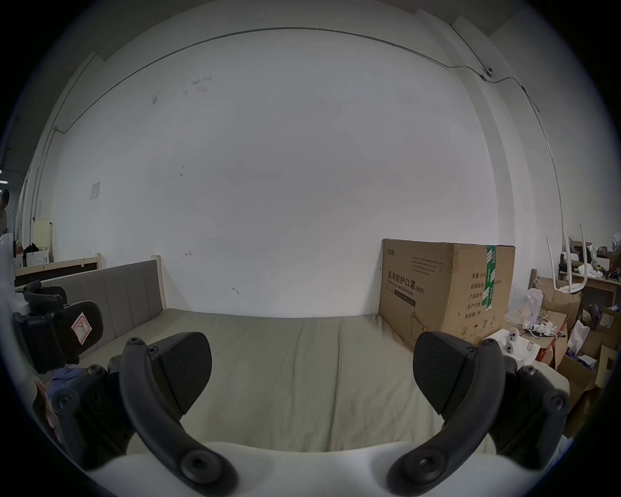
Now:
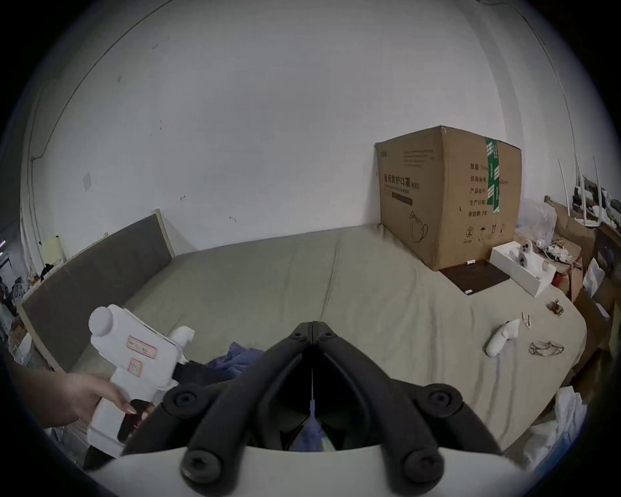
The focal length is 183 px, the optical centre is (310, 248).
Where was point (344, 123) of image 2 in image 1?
[358, 217]
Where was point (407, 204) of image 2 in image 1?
[409, 304]
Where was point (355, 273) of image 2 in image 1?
[360, 369]
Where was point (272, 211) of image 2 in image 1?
[277, 291]
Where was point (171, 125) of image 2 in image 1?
[192, 175]
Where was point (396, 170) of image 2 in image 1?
[402, 271]
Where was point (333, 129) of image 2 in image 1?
[347, 222]
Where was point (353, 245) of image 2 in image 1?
[354, 338]
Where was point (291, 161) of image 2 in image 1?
[304, 247]
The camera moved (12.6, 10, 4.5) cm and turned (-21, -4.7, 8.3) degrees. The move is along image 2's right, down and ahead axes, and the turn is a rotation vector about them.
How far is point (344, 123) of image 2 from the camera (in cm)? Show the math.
In image 1: (358, 217)
Lens distortion: too large to triangulate
Estimated depth: about 87.1 cm
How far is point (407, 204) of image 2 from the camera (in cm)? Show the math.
In image 1: (409, 304)
Lens distortion: too large to triangulate
Estimated depth: about 71.9 cm
